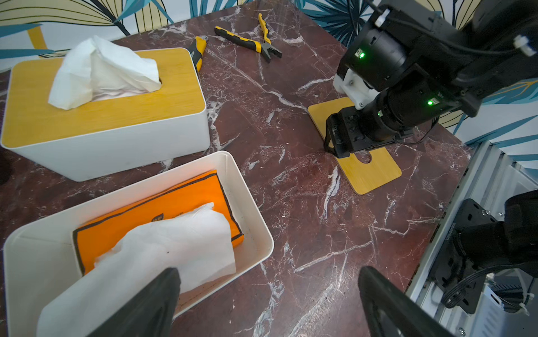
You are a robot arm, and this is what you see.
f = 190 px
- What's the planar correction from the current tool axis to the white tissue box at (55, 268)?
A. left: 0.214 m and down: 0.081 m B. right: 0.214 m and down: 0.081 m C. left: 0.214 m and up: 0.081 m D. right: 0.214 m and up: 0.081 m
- A
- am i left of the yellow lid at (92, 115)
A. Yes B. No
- B
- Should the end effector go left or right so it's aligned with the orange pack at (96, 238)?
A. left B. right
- A
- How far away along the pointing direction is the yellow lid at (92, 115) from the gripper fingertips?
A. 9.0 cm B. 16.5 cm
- B
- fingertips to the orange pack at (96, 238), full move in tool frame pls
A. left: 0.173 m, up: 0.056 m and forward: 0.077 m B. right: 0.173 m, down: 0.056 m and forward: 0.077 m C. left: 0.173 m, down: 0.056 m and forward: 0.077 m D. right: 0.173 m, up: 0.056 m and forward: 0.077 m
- C
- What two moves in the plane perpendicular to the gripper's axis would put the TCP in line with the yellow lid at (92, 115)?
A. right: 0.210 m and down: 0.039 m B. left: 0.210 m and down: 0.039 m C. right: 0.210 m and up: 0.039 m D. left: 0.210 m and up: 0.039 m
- D
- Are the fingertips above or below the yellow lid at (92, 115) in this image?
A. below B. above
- A
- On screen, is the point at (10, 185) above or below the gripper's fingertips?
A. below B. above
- B
